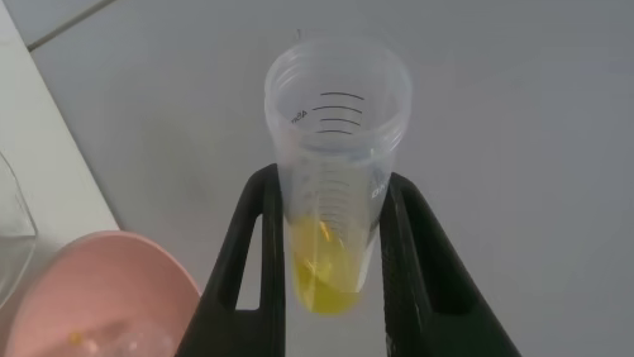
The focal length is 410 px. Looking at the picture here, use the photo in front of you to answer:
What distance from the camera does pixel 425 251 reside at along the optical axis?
0.095m

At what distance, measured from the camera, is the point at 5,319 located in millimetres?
158

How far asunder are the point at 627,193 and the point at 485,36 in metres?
0.138

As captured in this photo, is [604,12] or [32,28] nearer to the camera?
[604,12]

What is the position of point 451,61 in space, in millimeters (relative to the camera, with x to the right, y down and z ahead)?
(84, -74, 268)

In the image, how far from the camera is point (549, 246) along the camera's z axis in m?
0.287

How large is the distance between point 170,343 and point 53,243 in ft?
0.339

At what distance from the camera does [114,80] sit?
0.294 metres

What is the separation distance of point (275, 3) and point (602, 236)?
26.8cm

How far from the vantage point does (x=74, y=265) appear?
0.207m

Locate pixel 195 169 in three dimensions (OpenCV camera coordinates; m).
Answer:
(-0.090, -0.007, 0.301)

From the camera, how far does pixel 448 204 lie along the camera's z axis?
288 millimetres

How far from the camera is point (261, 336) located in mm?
72

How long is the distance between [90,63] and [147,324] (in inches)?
7.48

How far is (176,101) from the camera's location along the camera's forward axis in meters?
0.292

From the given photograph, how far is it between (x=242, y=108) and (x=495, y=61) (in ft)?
0.546

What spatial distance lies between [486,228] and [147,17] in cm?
27.6

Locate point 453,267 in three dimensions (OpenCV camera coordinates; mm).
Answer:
(29, 19, 88)

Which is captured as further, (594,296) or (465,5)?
(594,296)

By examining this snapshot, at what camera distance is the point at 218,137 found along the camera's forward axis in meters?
0.294
